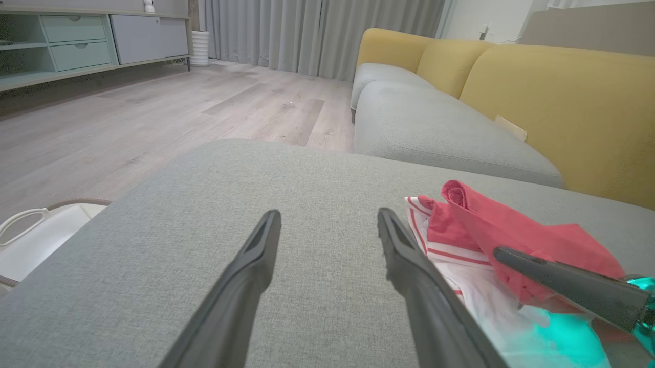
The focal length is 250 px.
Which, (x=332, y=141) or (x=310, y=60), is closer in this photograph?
(x=332, y=141)

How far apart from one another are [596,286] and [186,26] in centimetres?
321.7

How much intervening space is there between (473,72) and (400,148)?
46.45 inches

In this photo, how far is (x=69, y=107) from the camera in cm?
140.9

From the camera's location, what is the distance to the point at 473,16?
219.1 cm

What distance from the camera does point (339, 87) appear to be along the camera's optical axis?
306.7cm

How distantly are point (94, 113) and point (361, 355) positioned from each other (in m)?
1.90

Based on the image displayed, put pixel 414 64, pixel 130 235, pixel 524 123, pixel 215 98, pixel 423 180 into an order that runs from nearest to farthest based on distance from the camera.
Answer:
pixel 130 235, pixel 423 180, pixel 524 123, pixel 215 98, pixel 414 64

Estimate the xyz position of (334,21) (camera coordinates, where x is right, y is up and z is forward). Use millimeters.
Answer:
(96, 2273, 3220)

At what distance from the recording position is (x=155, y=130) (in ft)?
4.27

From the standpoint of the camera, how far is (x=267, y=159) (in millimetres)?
409

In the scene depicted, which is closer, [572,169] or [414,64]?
[572,169]

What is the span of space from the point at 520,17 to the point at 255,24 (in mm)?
3053

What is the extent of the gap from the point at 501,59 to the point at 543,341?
1.46m

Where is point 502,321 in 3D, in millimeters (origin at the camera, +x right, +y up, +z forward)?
(144, -104, 198)

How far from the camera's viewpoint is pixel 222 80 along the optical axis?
8.143ft

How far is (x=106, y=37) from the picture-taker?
159.1cm

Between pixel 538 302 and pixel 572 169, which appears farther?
pixel 572 169

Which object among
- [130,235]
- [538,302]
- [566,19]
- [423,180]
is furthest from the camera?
[566,19]

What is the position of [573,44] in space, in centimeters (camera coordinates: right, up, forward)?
(118.6, 72.2, 112.3)

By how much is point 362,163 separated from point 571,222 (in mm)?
325

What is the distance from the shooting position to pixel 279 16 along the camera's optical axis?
321.7 centimetres

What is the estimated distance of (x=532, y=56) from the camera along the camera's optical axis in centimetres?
99.6
